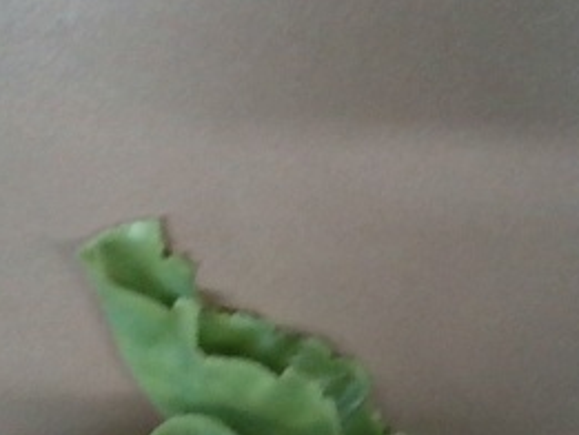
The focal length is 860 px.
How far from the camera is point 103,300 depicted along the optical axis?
0.175m

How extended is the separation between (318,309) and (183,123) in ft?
0.152

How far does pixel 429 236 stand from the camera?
17.3cm

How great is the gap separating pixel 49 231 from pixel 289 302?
51 mm

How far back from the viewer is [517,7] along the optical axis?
16.3cm

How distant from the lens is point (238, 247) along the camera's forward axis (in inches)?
6.90

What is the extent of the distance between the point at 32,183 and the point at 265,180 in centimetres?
4.6

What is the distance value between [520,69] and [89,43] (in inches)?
3.16

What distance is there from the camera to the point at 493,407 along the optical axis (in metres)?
0.182

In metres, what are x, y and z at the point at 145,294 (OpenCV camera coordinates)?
(-0.030, 0.016, 0.175)

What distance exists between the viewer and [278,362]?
0.580 ft

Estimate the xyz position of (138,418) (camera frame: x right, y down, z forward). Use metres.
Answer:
(-0.033, 0.044, 0.186)

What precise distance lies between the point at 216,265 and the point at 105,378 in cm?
3.6

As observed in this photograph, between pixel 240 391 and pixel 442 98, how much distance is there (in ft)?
0.226

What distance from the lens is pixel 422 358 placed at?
18.0cm

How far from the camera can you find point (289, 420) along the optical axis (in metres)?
0.170

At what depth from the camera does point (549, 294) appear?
176 millimetres

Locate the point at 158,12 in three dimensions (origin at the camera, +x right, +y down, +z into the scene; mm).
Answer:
(-24, -37, 164)
